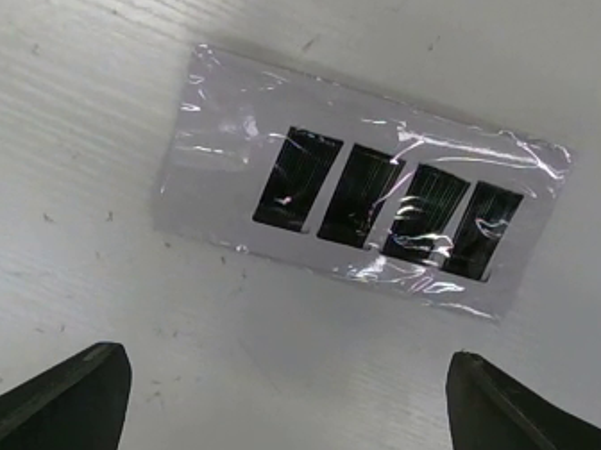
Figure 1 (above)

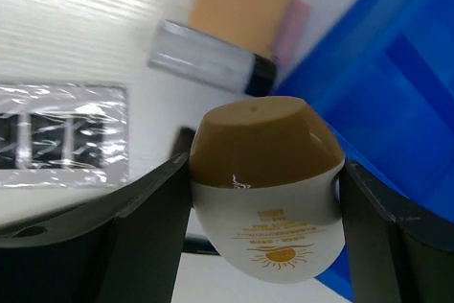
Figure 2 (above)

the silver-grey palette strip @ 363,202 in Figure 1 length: 17 cm
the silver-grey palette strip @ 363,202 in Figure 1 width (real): 8 cm
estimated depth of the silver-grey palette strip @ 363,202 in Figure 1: 31 cm
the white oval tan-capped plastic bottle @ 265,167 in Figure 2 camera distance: 12 cm
